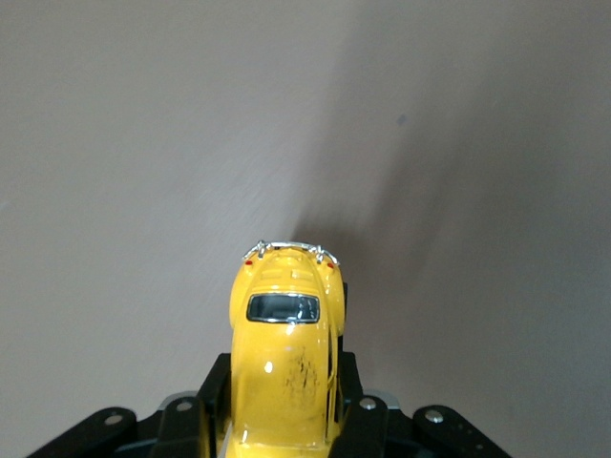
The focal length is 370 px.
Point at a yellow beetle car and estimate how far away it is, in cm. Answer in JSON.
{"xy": [287, 305], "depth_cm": 12.5}
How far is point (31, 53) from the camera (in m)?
0.20
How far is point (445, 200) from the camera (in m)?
0.20
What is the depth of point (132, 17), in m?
0.19
